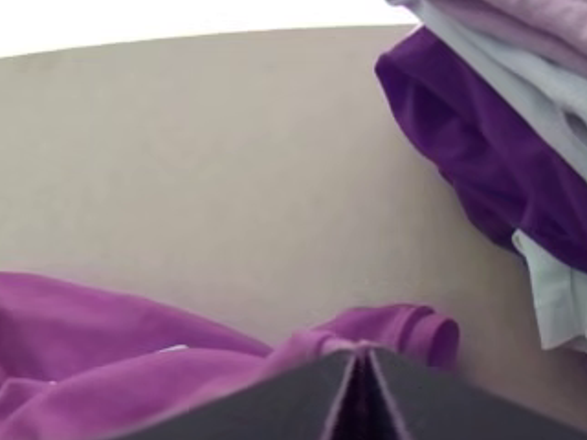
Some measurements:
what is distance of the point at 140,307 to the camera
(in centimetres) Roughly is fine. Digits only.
31
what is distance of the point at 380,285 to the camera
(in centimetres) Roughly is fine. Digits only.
34
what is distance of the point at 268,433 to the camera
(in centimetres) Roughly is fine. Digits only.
6
